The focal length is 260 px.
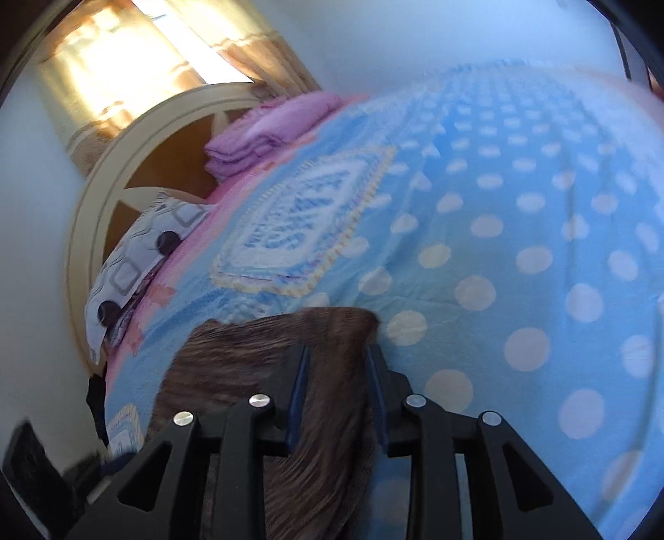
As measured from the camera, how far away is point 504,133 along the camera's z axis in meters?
0.24

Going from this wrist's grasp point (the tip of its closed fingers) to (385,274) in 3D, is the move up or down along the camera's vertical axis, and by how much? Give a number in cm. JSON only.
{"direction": "up", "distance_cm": 4.6}

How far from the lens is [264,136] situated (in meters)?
0.75

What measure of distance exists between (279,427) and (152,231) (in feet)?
2.44

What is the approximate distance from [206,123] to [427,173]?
1.13 m

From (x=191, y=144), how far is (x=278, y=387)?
3.919 feet

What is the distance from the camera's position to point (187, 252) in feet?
1.78

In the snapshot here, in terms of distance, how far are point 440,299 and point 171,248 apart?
70.8 cm

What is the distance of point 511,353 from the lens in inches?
4.59

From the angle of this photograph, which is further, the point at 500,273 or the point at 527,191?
the point at 527,191

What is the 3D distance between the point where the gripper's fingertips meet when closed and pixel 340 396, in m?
0.03

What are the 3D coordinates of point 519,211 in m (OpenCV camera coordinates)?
(0.158, -0.065, 0.169)

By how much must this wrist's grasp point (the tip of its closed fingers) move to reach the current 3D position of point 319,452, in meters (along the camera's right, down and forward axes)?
(-0.009, 0.053, -0.012)

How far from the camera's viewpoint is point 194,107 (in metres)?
0.82

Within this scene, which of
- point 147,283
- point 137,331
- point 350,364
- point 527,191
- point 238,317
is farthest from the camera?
point 147,283

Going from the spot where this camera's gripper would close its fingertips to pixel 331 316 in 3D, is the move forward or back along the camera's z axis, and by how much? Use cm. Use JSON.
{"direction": "forward", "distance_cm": 4.1}

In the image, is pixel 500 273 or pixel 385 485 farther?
pixel 500 273

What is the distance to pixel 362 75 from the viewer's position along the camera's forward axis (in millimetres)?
1468

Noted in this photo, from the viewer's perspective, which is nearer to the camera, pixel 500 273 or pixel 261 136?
pixel 500 273

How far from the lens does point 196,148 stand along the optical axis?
88.8 centimetres

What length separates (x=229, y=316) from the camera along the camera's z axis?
28.0 cm

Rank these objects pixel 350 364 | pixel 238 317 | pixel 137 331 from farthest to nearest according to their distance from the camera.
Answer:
pixel 137 331
pixel 238 317
pixel 350 364

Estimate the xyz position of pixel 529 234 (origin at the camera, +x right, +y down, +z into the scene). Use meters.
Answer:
(0.151, -0.040, 0.152)

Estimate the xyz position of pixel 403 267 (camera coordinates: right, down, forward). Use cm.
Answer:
(5.5, -1.5, 19.9)

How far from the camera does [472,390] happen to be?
117 millimetres

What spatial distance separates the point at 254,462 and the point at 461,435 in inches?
2.43

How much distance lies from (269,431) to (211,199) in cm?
101.6
